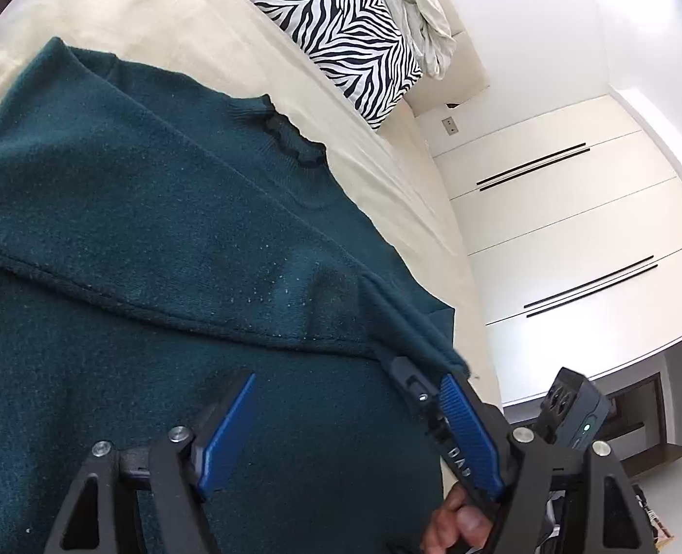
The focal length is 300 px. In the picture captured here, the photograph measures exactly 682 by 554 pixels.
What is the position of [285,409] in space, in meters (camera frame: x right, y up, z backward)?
(-0.034, -0.081, -0.168)

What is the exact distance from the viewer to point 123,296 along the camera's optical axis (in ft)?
0.361

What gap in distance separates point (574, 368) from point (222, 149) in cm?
179.8

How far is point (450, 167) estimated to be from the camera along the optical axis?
6.989 ft

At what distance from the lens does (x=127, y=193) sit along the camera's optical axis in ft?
0.411

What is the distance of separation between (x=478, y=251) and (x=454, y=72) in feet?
3.860

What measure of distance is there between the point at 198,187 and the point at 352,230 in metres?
0.191

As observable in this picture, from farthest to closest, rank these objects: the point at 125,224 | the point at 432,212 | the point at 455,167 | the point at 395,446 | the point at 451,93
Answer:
the point at 455,167 > the point at 451,93 > the point at 432,212 > the point at 395,446 > the point at 125,224

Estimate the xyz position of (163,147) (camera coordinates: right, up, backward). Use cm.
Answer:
(-11.1, 8.2, -15.0)

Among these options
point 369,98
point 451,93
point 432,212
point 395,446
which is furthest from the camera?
point 451,93

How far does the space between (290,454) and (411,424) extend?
0.179 metres

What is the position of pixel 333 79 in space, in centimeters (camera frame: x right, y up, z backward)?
(-2.0, 45.0, -57.1)

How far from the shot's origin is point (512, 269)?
1.625 meters

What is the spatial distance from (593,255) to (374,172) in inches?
64.51

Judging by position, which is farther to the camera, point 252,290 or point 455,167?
point 455,167

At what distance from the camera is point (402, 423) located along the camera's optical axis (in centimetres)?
27.3

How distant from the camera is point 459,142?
2128 millimetres

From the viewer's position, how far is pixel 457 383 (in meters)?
0.099

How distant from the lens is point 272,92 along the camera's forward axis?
301 mm

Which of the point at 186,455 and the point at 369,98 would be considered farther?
the point at 369,98

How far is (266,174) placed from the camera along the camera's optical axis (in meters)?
0.237

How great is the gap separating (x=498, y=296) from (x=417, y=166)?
111.8cm

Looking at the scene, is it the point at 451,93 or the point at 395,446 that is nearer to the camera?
the point at 395,446
